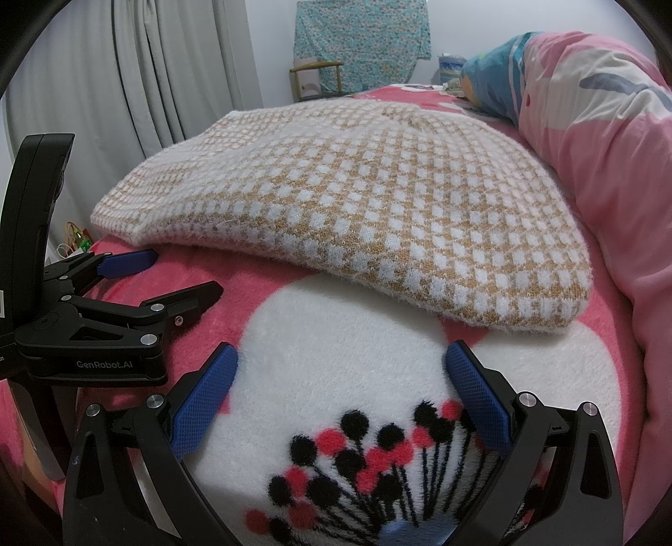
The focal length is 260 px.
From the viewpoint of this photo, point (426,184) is 0.153 meters away.
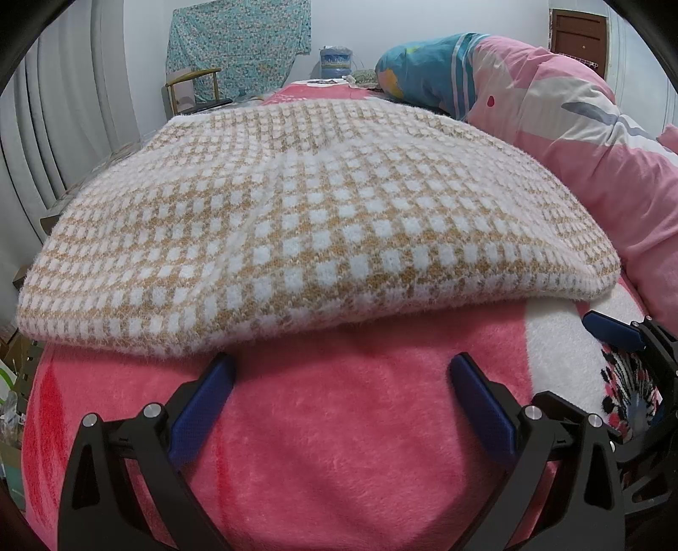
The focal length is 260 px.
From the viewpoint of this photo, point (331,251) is 0.097 meters away.
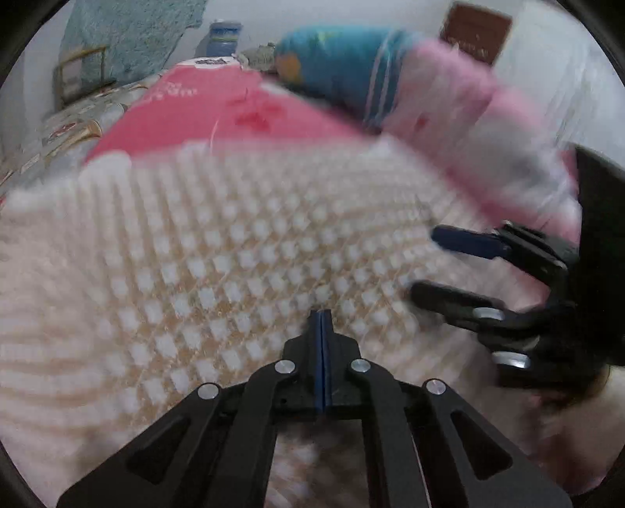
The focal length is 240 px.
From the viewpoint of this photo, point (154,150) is 0.198 meters away.
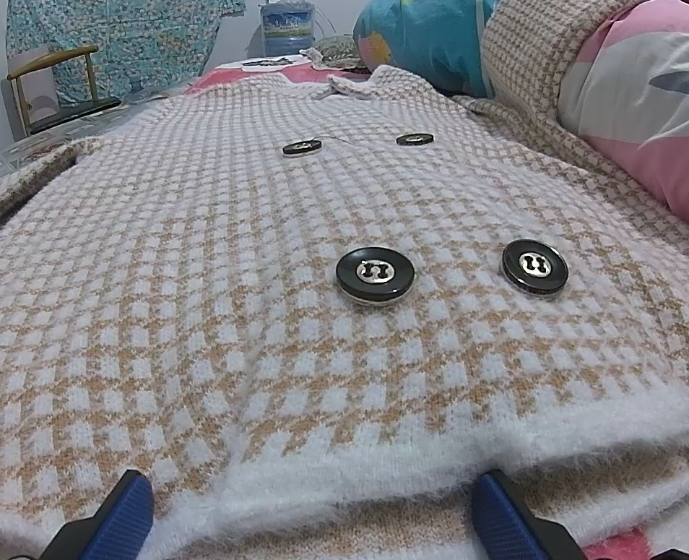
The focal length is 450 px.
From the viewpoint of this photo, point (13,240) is 0.182 meters away.
